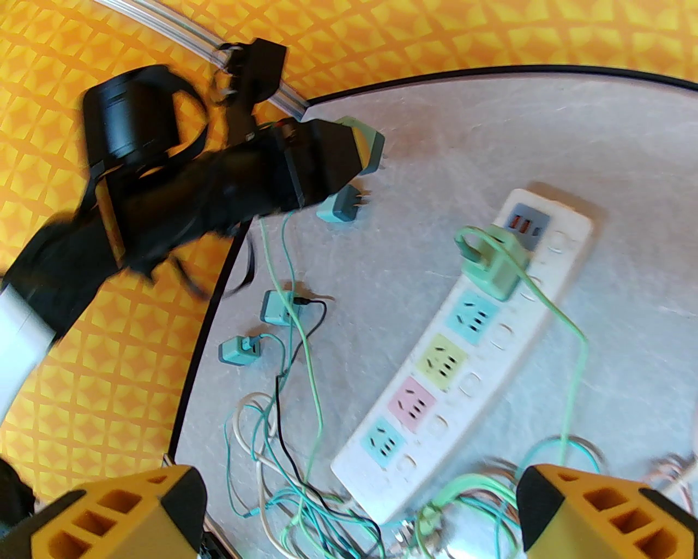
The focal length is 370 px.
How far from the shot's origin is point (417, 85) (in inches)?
16.96

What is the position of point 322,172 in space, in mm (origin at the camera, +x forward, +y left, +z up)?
(250, 21, 90)

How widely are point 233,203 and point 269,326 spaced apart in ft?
0.902

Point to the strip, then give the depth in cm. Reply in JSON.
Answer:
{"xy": [474, 355], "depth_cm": 26.0}

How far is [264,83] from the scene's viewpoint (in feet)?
0.765

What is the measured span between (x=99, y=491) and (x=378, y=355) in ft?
1.001

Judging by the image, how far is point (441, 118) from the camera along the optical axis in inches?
15.21

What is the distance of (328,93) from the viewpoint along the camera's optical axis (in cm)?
57.1

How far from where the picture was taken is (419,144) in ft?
1.309

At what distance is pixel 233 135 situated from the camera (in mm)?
241

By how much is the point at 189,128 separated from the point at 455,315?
522 mm

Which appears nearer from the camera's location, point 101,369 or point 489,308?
point 489,308

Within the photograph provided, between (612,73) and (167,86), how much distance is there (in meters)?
0.423

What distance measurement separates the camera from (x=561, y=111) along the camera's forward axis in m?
0.286

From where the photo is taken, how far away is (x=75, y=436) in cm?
47.1

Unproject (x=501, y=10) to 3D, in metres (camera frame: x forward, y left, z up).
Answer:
(0.263, -0.160, 0.307)

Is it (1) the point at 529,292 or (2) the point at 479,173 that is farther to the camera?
(2) the point at 479,173
